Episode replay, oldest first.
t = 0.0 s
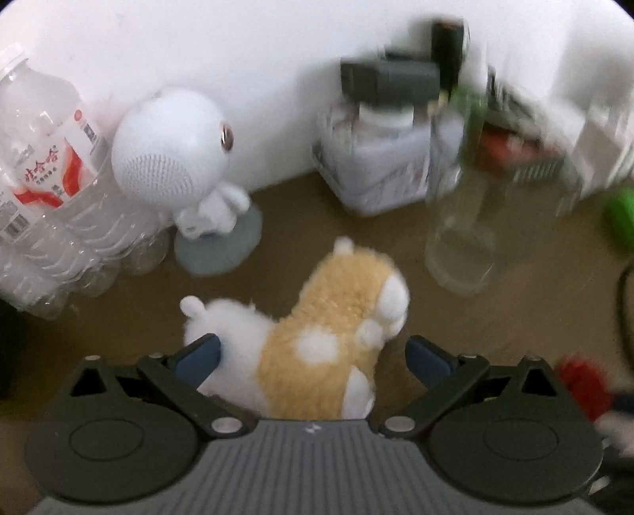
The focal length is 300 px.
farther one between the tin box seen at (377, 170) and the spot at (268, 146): The spot at (268, 146).
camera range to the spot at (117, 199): 0.176 meters.
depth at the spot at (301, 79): 0.200 meters.
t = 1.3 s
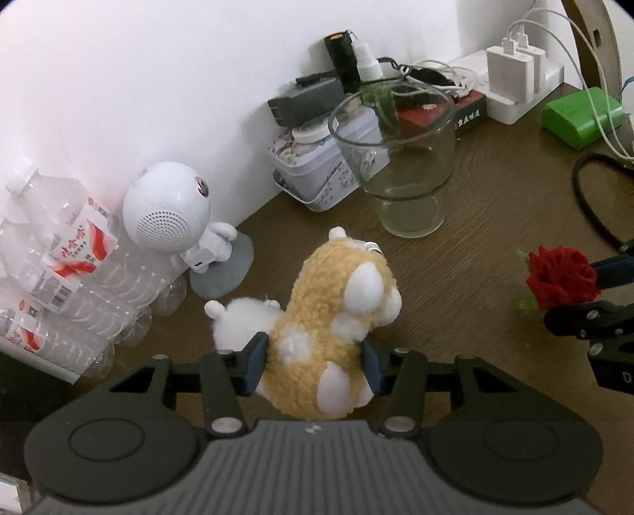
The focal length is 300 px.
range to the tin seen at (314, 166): 0.255 meters.
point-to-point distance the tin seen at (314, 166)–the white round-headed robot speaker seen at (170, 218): 0.131 meters.
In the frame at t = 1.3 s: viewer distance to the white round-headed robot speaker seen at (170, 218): 0.216 meters.
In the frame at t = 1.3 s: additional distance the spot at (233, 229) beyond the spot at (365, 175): 0.094 meters.
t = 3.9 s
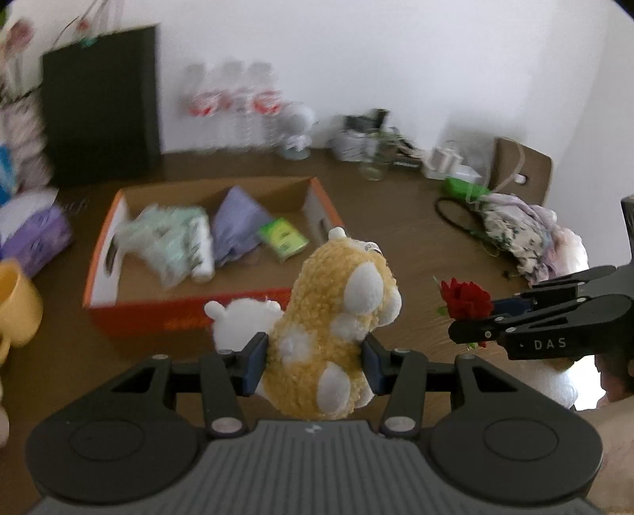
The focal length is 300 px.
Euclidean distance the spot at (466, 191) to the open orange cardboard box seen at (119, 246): 0.792 meters.
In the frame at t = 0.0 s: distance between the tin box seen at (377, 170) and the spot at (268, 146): 0.102 meters.
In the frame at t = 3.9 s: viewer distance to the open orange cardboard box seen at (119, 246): 0.368 meters.
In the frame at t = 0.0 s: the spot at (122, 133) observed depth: 0.139 meters.
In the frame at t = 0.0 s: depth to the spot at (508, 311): 0.180 meters.
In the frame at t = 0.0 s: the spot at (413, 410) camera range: 0.065 meters.
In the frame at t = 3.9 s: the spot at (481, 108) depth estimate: 0.769 meters.
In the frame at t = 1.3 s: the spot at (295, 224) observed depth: 0.304 meters.
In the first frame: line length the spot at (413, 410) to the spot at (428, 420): 0.005 meters.
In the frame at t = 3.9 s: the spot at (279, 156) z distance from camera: 0.688 meters.
